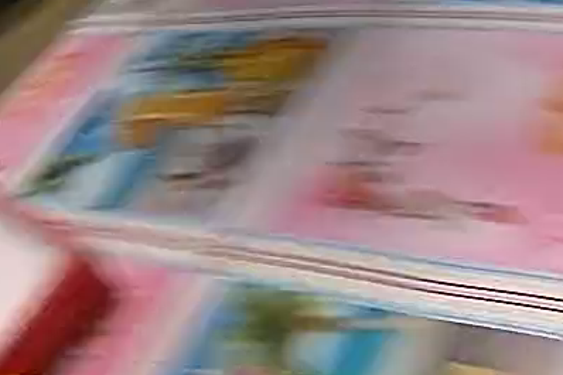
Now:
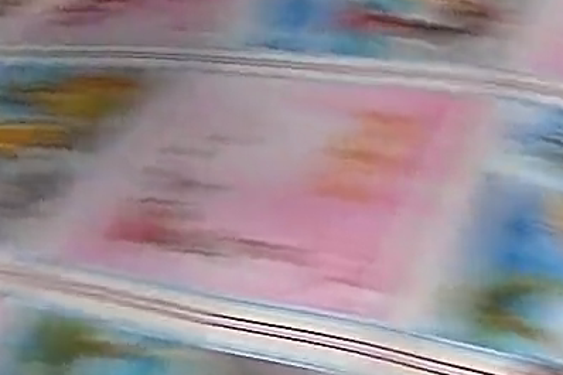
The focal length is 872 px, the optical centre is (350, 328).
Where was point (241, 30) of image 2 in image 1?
out of view
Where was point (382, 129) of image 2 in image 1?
out of view
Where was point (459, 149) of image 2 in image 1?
out of view
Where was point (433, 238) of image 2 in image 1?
out of view
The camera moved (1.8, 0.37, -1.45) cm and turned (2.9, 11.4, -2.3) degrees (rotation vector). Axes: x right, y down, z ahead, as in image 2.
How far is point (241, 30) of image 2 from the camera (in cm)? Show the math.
In image 1: out of view, so can't triangulate
Depth ~ 41.1 cm
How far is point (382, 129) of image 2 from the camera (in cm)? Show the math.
In image 1: out of view, so can't triangulate
Depth ~ 34.0 cm
